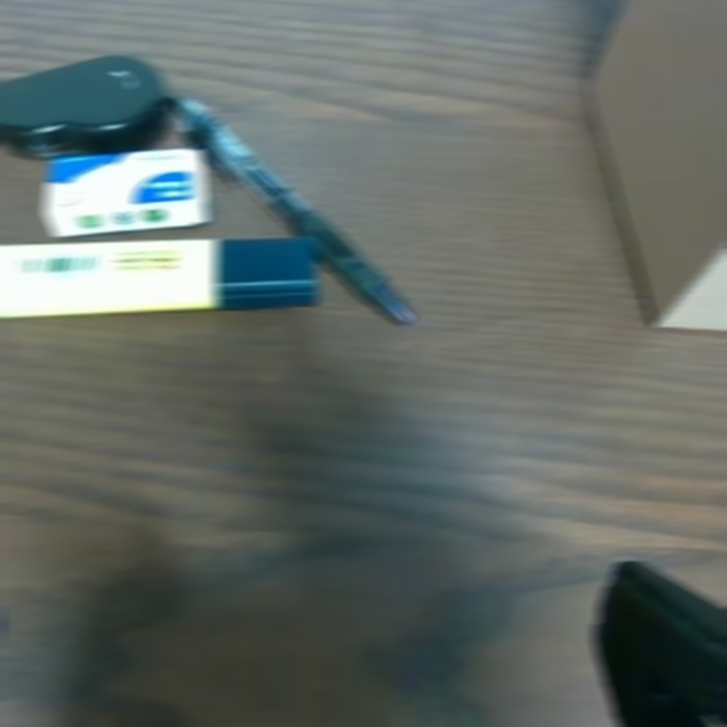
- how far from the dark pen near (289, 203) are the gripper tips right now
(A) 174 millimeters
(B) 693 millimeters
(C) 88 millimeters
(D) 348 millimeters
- A
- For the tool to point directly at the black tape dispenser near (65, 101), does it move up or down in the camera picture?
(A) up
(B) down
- A
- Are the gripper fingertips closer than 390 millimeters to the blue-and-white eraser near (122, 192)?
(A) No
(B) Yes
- B
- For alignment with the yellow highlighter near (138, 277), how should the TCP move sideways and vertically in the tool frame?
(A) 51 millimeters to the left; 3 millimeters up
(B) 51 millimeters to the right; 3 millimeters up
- A
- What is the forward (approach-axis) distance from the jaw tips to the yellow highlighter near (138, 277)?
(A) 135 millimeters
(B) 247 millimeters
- A
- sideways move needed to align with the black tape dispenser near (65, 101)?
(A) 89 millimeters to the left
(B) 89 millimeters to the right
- A
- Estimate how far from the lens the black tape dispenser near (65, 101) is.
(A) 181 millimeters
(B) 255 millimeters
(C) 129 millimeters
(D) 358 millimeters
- B
